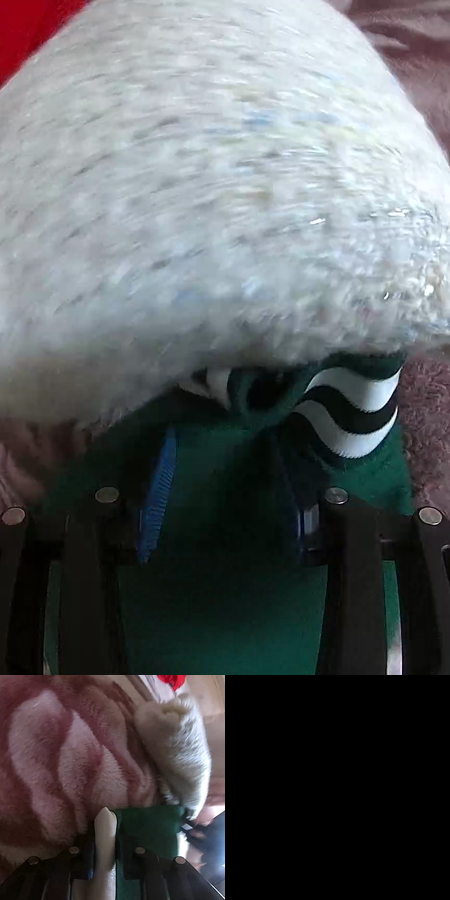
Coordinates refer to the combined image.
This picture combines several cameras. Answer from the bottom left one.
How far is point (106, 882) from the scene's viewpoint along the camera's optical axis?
0.068 metres

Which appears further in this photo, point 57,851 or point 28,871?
point 57,851

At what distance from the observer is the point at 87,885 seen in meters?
0.067

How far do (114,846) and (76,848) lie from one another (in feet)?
0.095

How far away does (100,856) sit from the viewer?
77 millimetres

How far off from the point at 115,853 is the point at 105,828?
0.064 ft

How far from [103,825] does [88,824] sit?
0.052 feet

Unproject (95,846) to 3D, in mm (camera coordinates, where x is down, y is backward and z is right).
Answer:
(39, -81, -11)

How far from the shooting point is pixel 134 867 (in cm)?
6.5

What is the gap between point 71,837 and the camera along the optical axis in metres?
0.093

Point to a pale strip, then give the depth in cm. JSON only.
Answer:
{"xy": [105, 833], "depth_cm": 8.7}

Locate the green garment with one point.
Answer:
(147, 826)

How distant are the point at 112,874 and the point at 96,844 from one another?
24 millimetres

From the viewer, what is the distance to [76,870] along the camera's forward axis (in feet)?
0.197

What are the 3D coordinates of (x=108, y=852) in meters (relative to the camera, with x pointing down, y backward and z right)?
(0.044, -0.080, -0.002)

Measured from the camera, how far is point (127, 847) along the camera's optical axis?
8.0 centimetres

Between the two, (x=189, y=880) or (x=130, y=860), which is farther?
(x=130, y=860)

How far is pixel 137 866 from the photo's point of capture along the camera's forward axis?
0.065 meters
